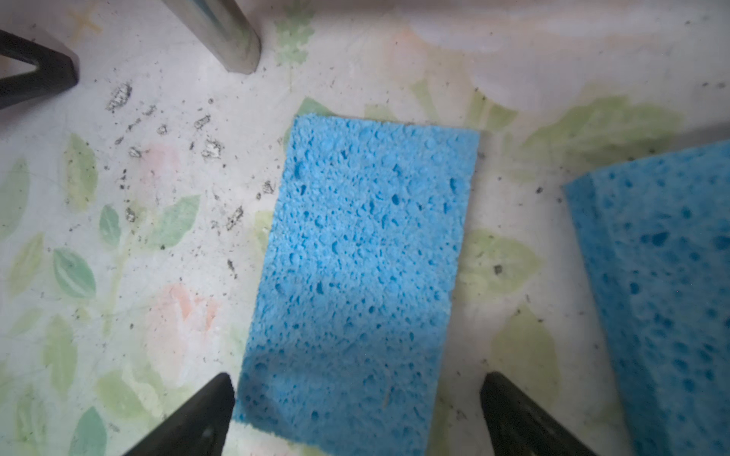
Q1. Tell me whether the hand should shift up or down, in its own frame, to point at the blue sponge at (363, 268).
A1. up

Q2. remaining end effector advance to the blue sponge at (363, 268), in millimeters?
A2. 23 mm

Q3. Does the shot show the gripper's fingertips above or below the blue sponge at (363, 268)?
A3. below

